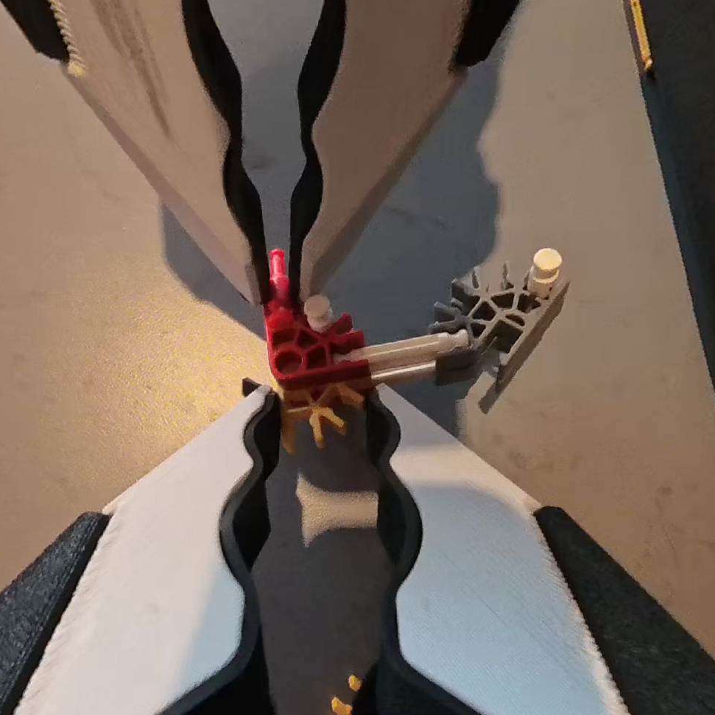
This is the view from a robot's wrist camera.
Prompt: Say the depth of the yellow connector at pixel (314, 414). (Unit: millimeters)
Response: Approx. 142 millimeters.

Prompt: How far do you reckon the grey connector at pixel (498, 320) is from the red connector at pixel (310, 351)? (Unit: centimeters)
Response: Approx. 4.6 centimeters.

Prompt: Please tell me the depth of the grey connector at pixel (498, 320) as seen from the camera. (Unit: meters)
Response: Approx. 0.148 meters.

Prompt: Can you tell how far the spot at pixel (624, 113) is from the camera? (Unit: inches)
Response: Approx. 7.8 inches.

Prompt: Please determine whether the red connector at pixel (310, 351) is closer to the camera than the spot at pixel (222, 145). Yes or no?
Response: No.

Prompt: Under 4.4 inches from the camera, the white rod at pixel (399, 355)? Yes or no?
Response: No.

